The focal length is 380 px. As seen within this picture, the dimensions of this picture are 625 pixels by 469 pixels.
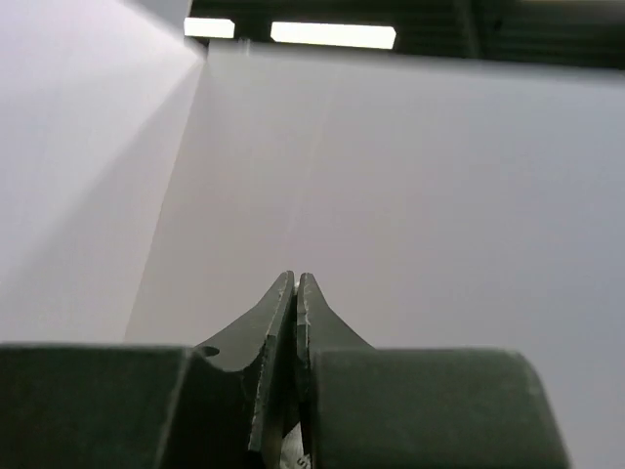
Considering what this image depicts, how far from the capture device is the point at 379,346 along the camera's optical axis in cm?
71.0

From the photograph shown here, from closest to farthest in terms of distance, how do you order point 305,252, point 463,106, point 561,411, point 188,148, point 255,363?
point 255,363, point 561,411, point 463,106, point 305,252, point 188,148

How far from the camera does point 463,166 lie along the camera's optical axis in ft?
2.225

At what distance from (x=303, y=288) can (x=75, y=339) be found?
0.998m

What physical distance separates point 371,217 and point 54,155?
2.117ft

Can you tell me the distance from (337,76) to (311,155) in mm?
176

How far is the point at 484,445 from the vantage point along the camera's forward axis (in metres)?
0.029

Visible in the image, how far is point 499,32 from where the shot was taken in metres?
2.556

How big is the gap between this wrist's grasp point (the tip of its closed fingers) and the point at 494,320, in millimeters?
580

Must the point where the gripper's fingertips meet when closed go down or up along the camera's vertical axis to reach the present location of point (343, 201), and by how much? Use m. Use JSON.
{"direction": "up", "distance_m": 0.094}

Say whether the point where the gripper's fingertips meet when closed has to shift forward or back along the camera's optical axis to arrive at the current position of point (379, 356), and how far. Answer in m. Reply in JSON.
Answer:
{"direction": "back", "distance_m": 0.115}

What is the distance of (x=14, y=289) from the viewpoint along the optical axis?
2.535 feet

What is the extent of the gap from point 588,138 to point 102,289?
3.441 ft

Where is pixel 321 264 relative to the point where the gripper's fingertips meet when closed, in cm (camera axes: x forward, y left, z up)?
(63.0, -2.5, -3.2)

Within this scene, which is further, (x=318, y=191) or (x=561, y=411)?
(x=318, y=191)

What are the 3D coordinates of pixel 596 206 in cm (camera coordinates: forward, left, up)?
(58.1, -43.5, 5.2)

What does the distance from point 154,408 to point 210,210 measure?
0.930 metres

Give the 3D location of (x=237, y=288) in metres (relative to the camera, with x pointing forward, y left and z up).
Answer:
(0.866, 0.170, -0.109)

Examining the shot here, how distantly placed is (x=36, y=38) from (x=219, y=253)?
1.734 ft

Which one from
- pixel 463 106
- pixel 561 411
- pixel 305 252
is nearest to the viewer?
pixel 561 411

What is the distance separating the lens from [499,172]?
2.134 feet

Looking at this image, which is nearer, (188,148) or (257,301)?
(257,301)

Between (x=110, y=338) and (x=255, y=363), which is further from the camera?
(x=110, y=338)

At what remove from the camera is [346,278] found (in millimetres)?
753

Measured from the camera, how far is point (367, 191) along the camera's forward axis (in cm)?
75.3

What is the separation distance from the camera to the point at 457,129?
0.689m

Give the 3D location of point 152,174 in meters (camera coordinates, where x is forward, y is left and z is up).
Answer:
(0.951, 0.400, 0.165)
